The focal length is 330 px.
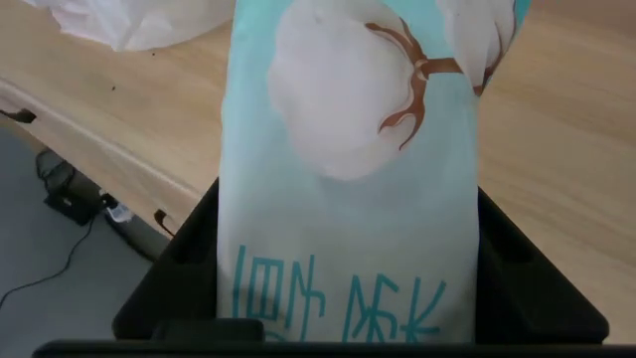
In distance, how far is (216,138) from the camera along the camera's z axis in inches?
10.47

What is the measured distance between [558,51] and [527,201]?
0.613ft

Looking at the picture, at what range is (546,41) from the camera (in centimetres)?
33.0

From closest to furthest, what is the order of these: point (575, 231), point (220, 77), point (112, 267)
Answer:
point (575, 231), point (220, 77), point (112, 267)

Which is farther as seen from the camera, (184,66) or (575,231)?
(184,66)

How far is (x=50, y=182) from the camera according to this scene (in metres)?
1.338

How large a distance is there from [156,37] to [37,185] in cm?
144.1

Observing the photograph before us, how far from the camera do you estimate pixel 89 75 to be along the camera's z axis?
0.307 meters

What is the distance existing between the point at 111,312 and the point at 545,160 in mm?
1282

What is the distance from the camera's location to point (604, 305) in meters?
0.208

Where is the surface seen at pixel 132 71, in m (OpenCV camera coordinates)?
(-0.175, -0.101, 0.308)

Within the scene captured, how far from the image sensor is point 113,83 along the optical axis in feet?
0.986

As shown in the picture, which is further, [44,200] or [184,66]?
[44,200]

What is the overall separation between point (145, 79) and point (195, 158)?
109mm

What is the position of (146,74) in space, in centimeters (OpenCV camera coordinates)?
(-16.0, -9.7, 30.5)

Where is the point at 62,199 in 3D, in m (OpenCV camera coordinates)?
(-1.012, 0.089, 1.282)

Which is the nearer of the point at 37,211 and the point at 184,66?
the point at 184,66

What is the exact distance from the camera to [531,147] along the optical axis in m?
0.259

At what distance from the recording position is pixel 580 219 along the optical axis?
22.9cm

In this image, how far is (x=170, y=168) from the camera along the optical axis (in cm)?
25.3

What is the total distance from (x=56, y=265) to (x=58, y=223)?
0.171 metres

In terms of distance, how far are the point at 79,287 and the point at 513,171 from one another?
1374 mm

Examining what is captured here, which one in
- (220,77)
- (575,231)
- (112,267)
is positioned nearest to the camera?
(575,231)
